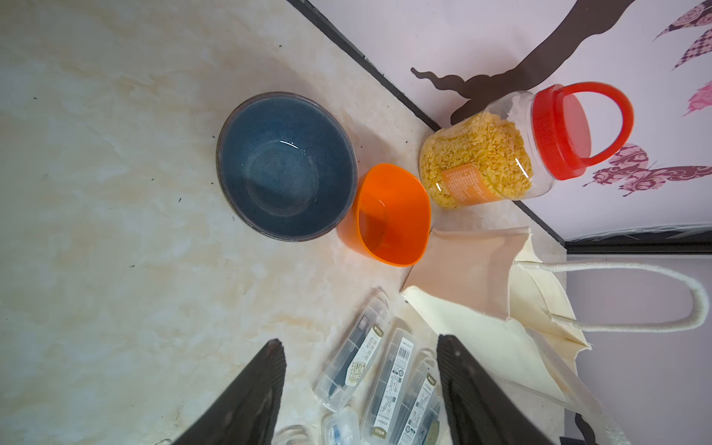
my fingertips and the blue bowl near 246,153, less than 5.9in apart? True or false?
false
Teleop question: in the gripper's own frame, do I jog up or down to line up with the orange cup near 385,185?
down
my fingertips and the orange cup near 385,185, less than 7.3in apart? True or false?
false
